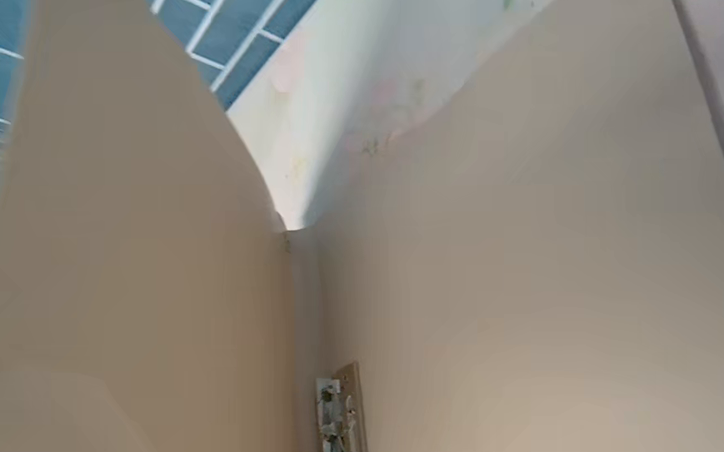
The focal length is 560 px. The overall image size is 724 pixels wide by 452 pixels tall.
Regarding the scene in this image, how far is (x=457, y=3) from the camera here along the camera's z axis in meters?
0.33

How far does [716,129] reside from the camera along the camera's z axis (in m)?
0.20

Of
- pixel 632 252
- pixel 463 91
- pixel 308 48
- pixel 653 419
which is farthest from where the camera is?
pixel 308 48

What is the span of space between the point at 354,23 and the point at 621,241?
257 mm

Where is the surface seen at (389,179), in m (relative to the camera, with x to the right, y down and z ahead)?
(0.015, -0.022, 0.334)

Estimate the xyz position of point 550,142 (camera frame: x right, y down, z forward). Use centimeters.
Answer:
(7.8, -3.0, 25.0)

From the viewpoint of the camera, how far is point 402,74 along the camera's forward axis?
35.2 centimetres

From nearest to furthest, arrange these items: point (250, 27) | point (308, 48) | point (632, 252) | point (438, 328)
point (632, 252) → point (438, 328) → point (308, 48) → point (250, 27)

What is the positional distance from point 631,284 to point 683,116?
0.06 meters

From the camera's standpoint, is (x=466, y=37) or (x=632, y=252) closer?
(x=632, y=252)

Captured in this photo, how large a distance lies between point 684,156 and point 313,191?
0.25 meters

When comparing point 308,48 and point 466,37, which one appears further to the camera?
point 308,48

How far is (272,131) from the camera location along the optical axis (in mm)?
484

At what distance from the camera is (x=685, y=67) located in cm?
21.3

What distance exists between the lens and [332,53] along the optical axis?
42.6 cm

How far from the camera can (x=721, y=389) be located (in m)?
0.17

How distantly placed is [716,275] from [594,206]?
5.2cm

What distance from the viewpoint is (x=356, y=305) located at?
0.33 metres

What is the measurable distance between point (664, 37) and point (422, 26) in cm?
15.0

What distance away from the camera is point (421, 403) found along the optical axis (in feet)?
0.90

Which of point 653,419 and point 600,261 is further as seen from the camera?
point 600,261

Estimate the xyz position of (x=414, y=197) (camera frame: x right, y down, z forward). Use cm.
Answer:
(2.8, -1.2, 31.2)

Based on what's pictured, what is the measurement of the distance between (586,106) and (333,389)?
19.5cm
